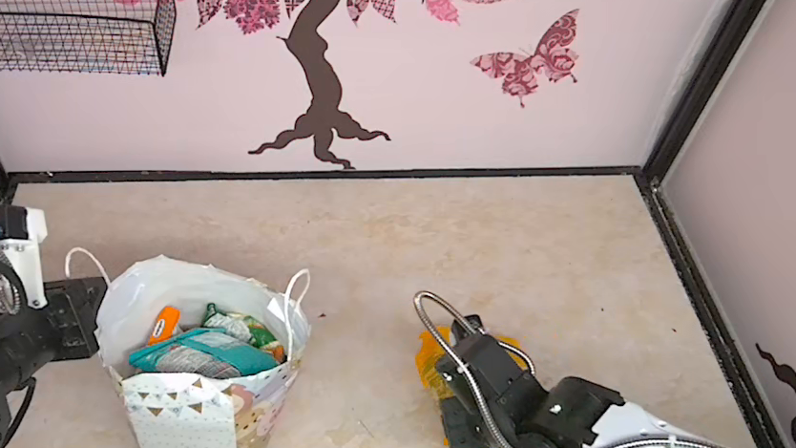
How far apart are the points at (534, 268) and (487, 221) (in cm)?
11.7
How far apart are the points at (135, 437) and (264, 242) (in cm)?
45.2
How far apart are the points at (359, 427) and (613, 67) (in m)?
0.727
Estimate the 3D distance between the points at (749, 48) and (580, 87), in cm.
24.1
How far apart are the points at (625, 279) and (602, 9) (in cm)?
42.2
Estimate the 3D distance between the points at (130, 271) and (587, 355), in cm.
66.3
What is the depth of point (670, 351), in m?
1.021
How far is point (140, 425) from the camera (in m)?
0.741
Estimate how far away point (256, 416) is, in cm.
74.9
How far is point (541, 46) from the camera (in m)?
1.111
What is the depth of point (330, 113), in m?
1.187
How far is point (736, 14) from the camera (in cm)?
101.6
